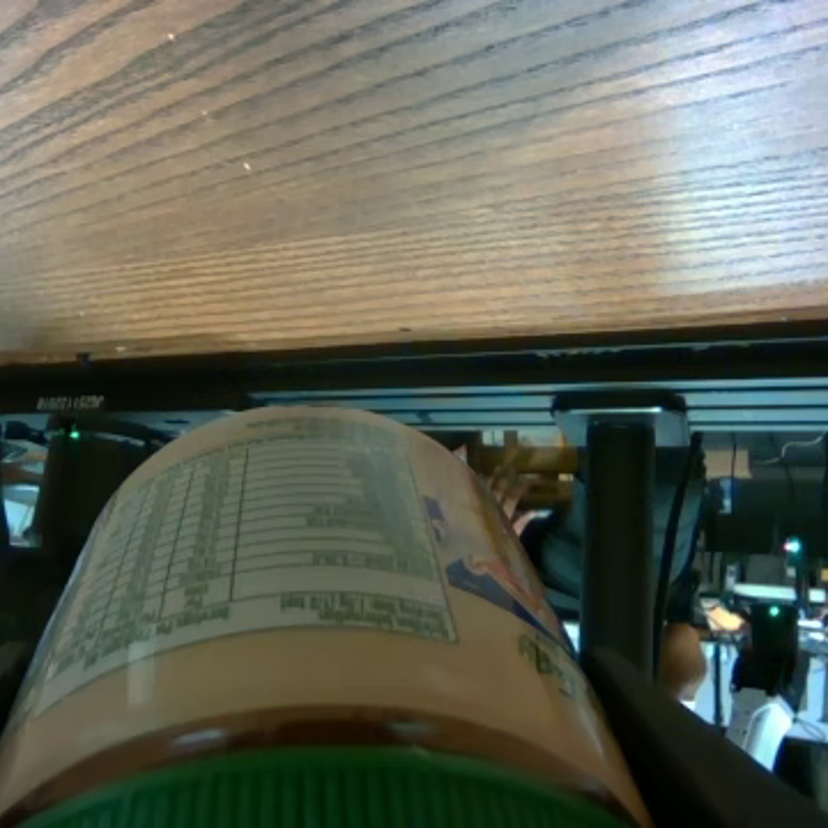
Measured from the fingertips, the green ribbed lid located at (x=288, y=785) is 3.6cm away.
